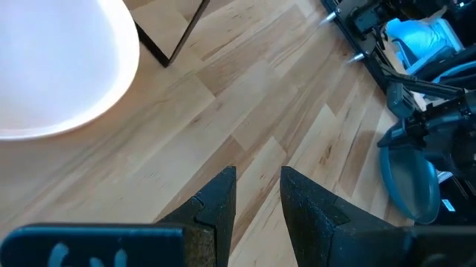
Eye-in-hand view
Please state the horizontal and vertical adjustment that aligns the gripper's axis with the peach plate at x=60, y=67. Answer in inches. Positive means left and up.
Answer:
[6.7, 1.6]
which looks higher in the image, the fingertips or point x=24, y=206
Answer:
the fingertips
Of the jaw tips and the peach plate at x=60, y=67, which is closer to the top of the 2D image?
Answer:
the peach plate at x=60, y=67
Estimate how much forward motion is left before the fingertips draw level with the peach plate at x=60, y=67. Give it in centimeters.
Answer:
12.4
